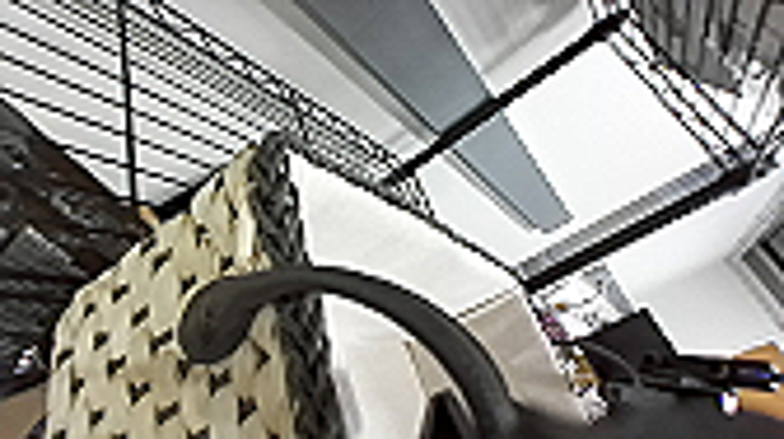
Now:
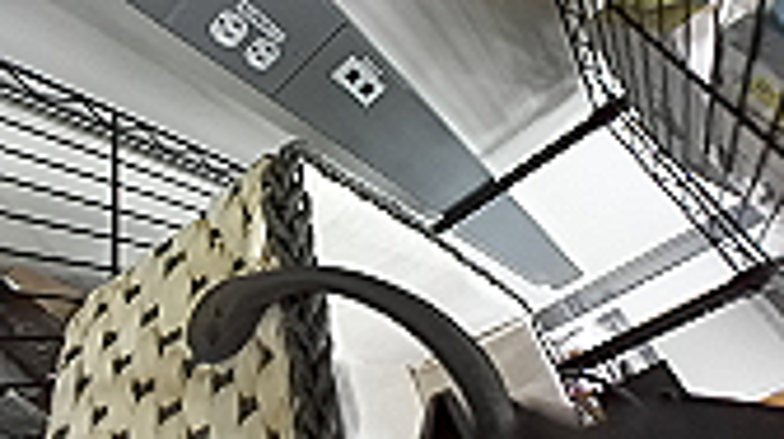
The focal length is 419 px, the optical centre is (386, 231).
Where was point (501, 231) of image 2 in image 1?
[494, 156]
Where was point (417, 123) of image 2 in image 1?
[421, 22]
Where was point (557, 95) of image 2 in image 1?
[558, 8]
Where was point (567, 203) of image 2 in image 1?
[561, 135]
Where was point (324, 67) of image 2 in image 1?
out of view
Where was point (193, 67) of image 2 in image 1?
out of view
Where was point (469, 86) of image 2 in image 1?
out of view
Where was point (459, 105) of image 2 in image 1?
[462, 11]
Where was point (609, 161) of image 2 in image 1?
[604, 89]
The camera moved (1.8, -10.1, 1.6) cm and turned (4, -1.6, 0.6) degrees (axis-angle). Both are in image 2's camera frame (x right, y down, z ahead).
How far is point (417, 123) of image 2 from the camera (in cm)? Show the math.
Same point in image 1: (421, 22)
Lens distortion: small
Corrected for the turn = (421, 22) rotated by (-4, 1.6, -0.6) degrees = (430, 56)
Shift in y = 56 - 123 = -67 px
Pixels from centre = 56 - 231 = -175 px
Depth = (focal length * move down - pixels from centre * move ahead) / shift = (419 * (-10.1) - (-175) * 1.6) / (-67) = (-4231.9 - (-280)) / (-67) = -3951.9 / (-67) = 59.0 cm
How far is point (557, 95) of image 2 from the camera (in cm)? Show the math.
Same point in image 1: (558, 8)
Lens distortion: small
Corrected for the turn = (558, 8) rotated by (-4, 1.6, -0.6) degrees = (564, 40)
Shift in y = 40 - 95 = -55 px
Pixels from centre = 40 - 231 = -191 px
Depth = (focal length * move down - pixels from centre * move ahead) / shift = (419 * (-10.1) - (-191) * 1.6) / (-55) = (-4231.9 - (-305.6)) / (-55) = -3926.3 / (-55) = 71.4 cm
